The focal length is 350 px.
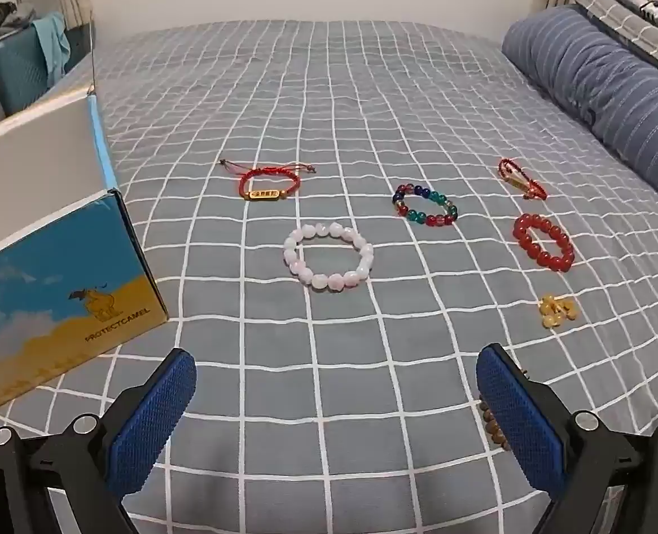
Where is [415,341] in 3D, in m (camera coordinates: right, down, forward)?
(0.060, 0.052, 0.231)

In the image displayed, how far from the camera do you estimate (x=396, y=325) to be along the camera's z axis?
0.240 m

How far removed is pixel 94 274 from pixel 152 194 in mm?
190

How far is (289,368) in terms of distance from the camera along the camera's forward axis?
0.218m

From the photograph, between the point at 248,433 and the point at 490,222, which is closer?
the point at 248,433

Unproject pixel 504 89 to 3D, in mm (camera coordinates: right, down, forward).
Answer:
(456, -460, 735)

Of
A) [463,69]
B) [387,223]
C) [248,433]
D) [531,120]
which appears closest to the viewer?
[248,433]

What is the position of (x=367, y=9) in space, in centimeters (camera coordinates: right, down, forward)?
(12.6, -87.3, 93.8)

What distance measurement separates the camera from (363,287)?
265 millimetres

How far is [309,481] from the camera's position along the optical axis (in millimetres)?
167

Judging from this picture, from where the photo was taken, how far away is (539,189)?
0.378 metres

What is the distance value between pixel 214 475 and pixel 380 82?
0.743m

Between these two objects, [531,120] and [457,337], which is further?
[531,120]

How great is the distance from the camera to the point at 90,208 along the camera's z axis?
0.487 ft

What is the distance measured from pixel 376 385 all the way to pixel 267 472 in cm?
8.7

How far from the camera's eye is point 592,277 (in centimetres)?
28.1

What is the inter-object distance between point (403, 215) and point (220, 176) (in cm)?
20.2

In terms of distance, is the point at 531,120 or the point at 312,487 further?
the point at 531,120

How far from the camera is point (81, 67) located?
0.772 meters

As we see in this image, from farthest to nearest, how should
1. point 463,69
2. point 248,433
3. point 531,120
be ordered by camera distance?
point 463,69 → point 531,120 → point 248,433

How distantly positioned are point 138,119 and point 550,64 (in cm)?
99.6

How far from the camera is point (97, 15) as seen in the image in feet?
2.663

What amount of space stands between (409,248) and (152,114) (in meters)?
0.523
